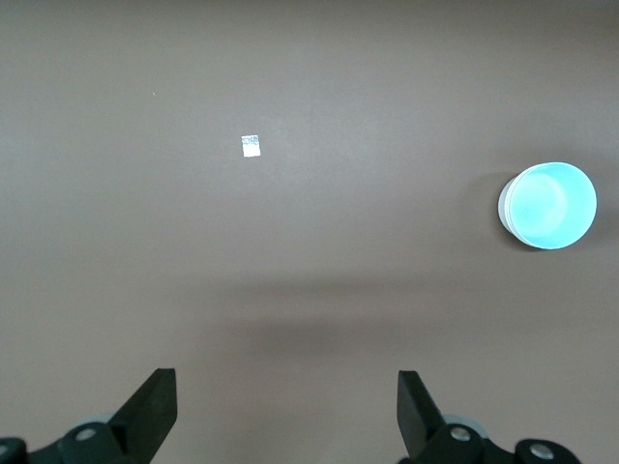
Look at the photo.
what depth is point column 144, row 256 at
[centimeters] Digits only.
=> 56.7
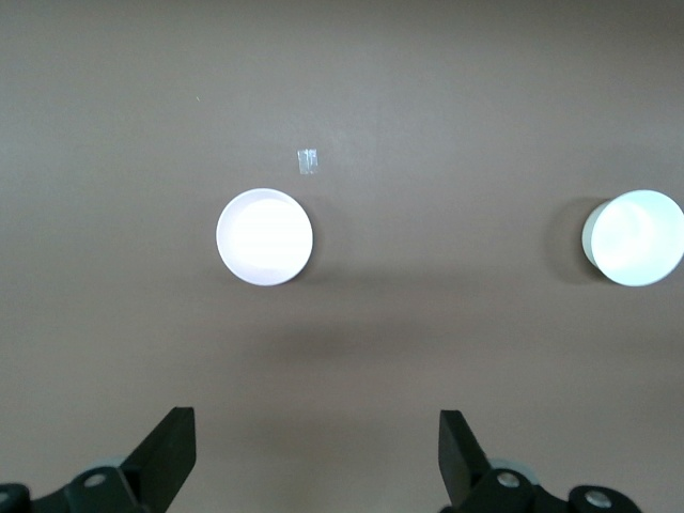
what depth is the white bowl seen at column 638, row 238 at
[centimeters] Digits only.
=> 54.0
